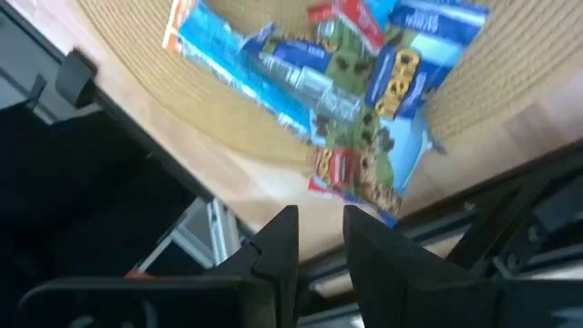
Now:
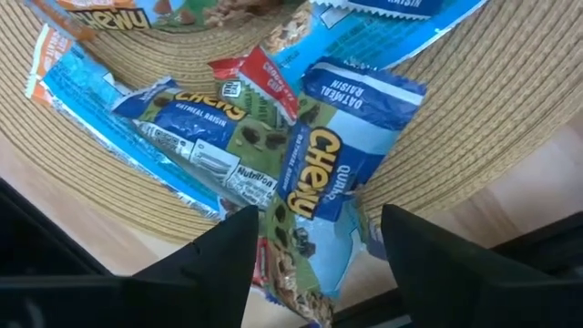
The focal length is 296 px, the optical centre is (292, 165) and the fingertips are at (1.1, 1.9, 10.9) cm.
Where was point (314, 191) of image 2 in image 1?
[397, 97]
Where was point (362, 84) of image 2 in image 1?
[438, 11]
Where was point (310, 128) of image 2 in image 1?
[396, 49]
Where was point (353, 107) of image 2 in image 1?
[431, 30]
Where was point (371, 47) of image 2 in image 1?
out of view
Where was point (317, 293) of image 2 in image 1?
[390, 185]
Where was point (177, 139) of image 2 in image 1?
[288, 69]
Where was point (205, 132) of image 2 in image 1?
[308, 62]
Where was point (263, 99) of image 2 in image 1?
[353, 34]
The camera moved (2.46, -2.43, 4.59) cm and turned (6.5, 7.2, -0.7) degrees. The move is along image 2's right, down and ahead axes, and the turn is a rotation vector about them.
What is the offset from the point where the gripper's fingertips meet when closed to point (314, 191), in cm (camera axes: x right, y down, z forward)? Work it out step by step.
In image 1: (397, 97)
Lens distortion: small
Without the rotation = (397, 97) rotated by (-6.5, -7.2, 0.7) degrees = (356, 134)
Parallax in y = 134 - 191 = -57 px
Pixels from centre = 134 - 165 = -31 px
Depth = (focal length * move down - pixels from centre * move ahead) / parallax = (296 * (-2.43) - (-31) * 4.59) / (-57) = (-719.28 - (-142.29)) / (-57) = -576.99 / (-57) = 10.1 cm
Right of the camera = (x - centre x) * depth / focal length = (314 - 292) * 10.1 / 296 = 0.8 cm
Down from the camera = (y - centre y) * depth / focal length = (191 - 165) * 10.1 / 296 = 0.9 cm
Offset = (right, down, depth) - fingertips = (0.8, 0.9, 10.1) - (1.1, 1.9, 10.9) = (-0.3, -1.0, -0.8) cm
Between the fingers? maybe
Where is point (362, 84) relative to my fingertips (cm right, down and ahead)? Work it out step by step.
In image 1: (438, 11)
Lens distortion: small, but the point shifts too little to triangulate reliably
Depth: about 9.4 cm
Right of the camera = (x - centre x) * depth / focal length = (362 - 292) * 9.4 / 296 = 2.2 cm
Down from the camera = (y - centre y) * depth / focal length = (84 - 165) * 9.4 / 296 = -2.6 cm
Offset = (right, down, depth) - fingertips = (2.2, -2.6, 9.4) - (1.1, 1.9, 10.9) = (1.1, -4.5, -1.5) cm
Between the fingers? no
